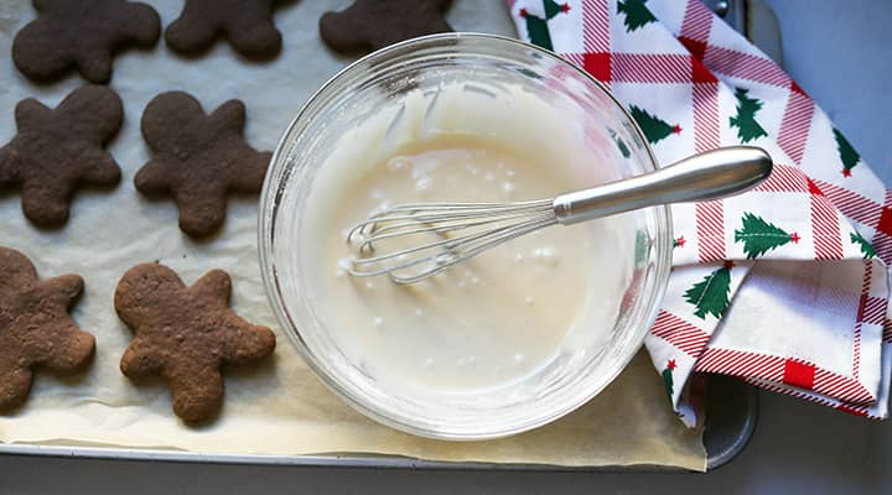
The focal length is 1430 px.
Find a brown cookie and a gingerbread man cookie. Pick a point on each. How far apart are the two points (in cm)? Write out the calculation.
Brown cookie: pixel (186, 335), depth ≈ 84.1 cm
Gingerbread man cookie: pixel (198, 159), depth ≈ 86.6 cm
Offset across the image ≈ 10.6 cm
Depth offset = 86.6 - 84.1 = 2.5 cm
Straight-line distance = sqrt(offset across the image^2 + depth offset^2) = sqrt(10.6^2 + 2.5^2) = 10.9 cm
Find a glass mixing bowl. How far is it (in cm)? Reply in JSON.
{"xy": [489, 78], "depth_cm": 85.7}
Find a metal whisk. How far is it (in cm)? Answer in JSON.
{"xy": [496, 224], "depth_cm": 81.8}
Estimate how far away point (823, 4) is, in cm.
90.8
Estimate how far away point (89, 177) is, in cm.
86.4
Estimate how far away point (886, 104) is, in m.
0.90
